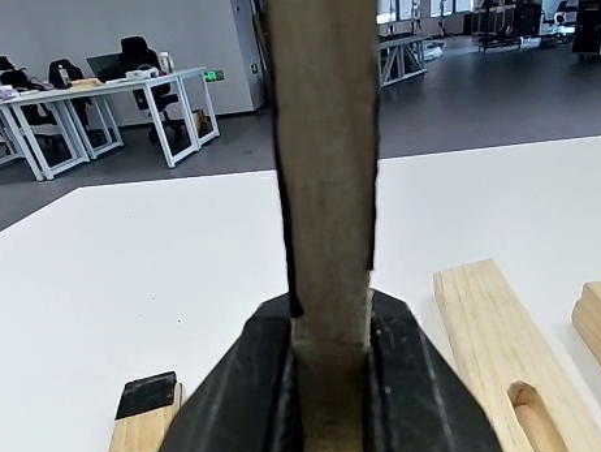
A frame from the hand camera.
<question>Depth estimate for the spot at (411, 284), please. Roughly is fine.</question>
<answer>0.25m.</answer>
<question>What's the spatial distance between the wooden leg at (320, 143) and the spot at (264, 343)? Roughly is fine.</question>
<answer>0.04m.</answer>
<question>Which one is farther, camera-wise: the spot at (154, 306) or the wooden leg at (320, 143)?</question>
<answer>The spot at (154, 306).</answer>
